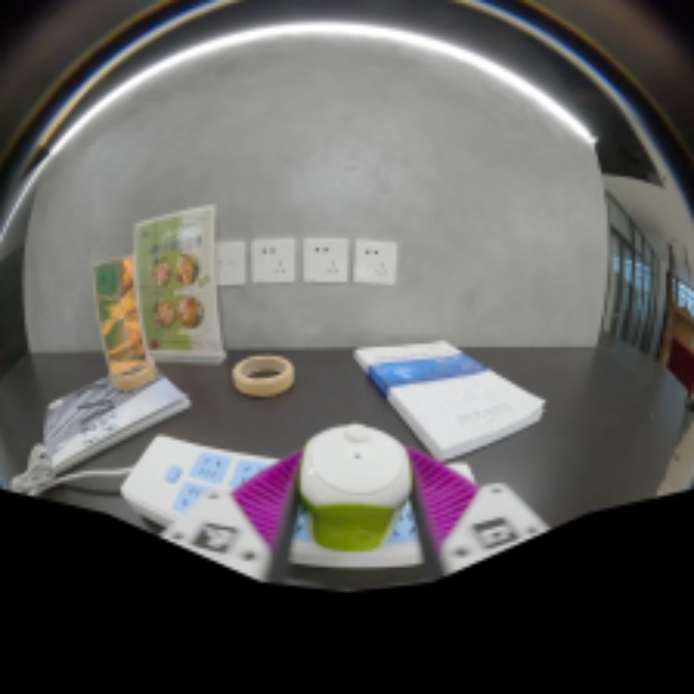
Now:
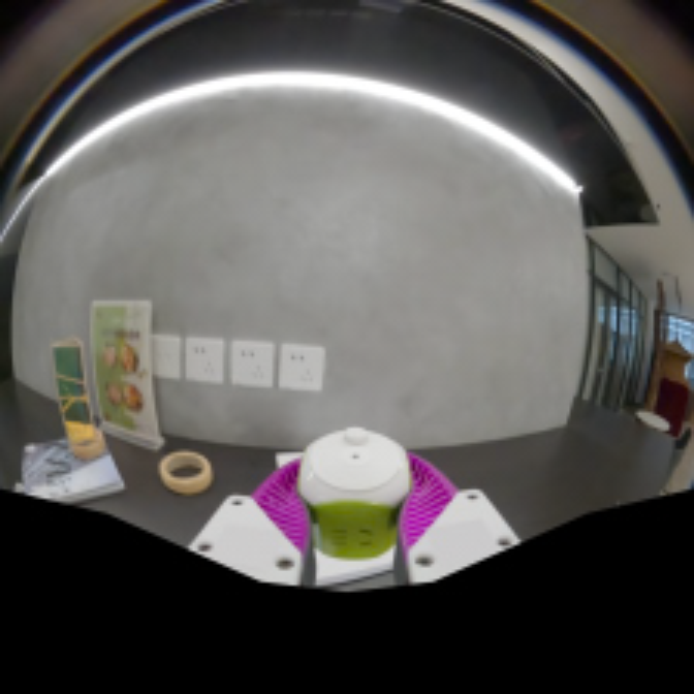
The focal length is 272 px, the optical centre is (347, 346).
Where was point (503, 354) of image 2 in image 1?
[545, 265]
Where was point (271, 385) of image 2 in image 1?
[346, 280]
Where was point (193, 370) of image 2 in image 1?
[261, 272]
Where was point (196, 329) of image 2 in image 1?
[262, 232]
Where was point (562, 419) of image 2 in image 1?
[592, 341]
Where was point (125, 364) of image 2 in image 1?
[181, 276]
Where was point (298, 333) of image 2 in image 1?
[372, 229]
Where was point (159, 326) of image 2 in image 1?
[221, 232]
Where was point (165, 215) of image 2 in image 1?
[222, 132]
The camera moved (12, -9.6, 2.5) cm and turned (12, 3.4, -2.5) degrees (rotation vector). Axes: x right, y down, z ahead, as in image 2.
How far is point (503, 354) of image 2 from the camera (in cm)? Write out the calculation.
In image 1: (545, 265)
Lens distortion: too large to triangulate
Depth by eye ~ 62.1 cm
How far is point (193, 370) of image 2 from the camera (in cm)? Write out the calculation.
In image 1: (261, 272)
Lens distortion: too large to triangulate
Depth by eye ~ 49.4 cm
